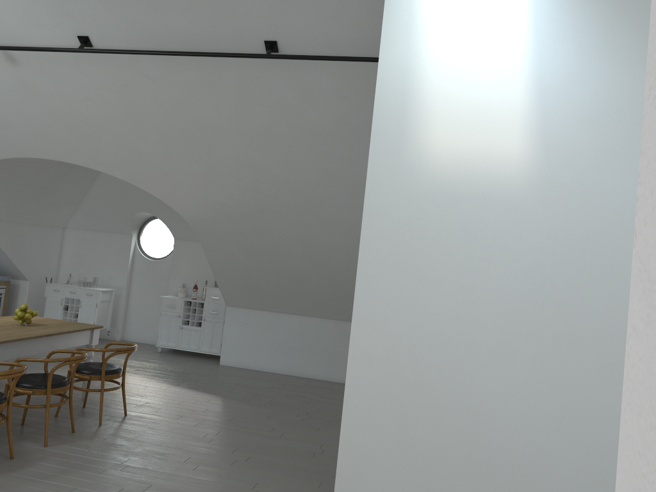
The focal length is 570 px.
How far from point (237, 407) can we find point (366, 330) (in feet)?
12.0

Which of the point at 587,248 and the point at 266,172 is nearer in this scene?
the point at 587,248

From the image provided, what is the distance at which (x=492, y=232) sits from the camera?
325 cm

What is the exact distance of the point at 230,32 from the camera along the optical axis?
5094 millimetres

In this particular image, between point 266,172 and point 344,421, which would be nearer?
point 344,421

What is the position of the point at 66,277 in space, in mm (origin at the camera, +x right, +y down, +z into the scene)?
(-4721, 881, 10269)

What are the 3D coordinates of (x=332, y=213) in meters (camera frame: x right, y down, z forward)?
(0.06, -0.18, 6.69)

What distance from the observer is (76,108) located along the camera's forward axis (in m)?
6.23

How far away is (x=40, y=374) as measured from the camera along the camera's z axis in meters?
5.04

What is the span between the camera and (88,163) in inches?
272

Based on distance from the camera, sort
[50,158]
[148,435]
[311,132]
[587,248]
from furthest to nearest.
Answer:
[50,158] → [311,132] → [148,435] → [587,248]

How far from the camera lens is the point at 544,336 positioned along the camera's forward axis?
10.3 feet

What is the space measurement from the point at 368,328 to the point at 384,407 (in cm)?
46

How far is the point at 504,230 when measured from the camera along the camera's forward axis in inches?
127

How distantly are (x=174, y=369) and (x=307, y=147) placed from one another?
4.11 m

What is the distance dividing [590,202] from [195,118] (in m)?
4.14

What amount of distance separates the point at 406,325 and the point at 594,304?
1.03m

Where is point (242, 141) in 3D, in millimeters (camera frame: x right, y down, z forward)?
(-919, -935, 6099)

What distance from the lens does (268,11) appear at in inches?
191

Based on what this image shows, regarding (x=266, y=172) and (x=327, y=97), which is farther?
(x=266, y=172)

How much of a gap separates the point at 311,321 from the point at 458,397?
5482 mm

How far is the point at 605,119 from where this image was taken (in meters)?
3.18

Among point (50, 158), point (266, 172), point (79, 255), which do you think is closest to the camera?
point (266, 172)
